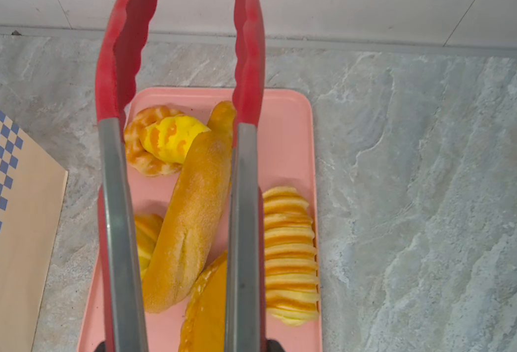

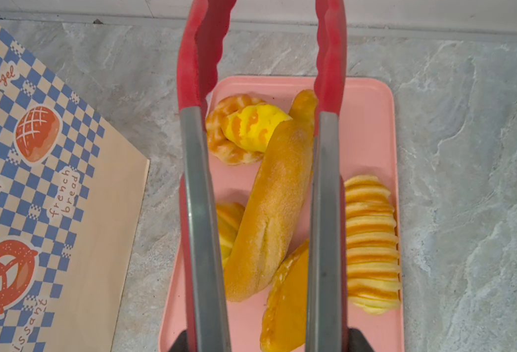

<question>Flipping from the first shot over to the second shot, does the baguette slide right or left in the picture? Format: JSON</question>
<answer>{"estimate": "right"}</answer>
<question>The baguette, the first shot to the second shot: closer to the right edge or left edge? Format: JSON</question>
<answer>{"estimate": "right edge"}</answer>
